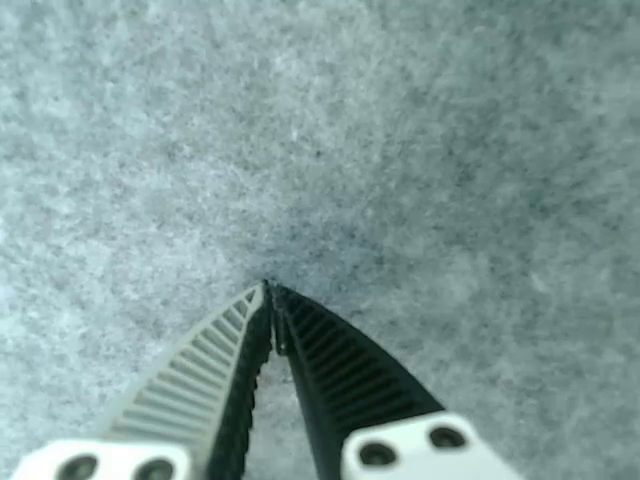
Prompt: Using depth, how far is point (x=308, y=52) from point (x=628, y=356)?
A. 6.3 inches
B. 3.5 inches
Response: A

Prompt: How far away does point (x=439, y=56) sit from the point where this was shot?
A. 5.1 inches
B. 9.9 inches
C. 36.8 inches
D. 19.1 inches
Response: A

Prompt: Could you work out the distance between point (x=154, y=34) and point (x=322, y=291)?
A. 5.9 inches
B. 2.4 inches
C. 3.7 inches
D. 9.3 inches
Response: C

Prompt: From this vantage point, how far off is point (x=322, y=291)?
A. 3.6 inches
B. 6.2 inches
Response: B

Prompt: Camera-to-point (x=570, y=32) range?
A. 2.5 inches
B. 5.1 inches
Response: B

